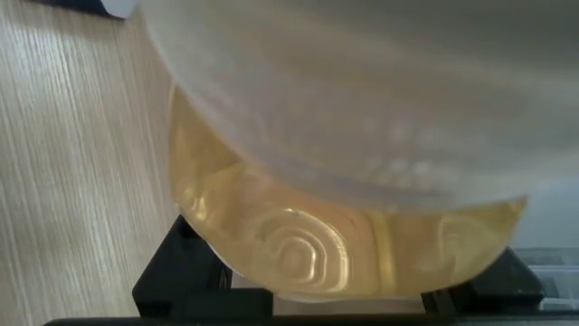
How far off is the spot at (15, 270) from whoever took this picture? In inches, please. 8.8
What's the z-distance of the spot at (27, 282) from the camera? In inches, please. 8.9
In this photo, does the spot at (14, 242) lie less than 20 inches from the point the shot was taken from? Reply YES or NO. YES.
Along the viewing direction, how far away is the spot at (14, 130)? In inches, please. 9.4
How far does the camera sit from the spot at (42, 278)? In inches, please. 9.2
